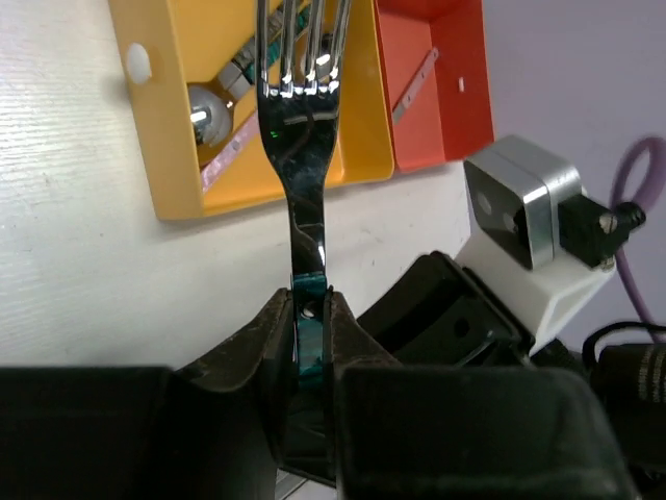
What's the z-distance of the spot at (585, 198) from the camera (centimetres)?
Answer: approx. 14.4 cm
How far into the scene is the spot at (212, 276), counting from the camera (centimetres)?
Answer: approx. 30.9 cm
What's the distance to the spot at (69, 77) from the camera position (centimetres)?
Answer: approx. 24.0 cm
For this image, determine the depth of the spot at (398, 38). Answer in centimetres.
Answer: approx. 46.3 cm
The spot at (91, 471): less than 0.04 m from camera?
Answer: yes
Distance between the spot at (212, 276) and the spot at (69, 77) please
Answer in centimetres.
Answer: approx. 15.5 cm
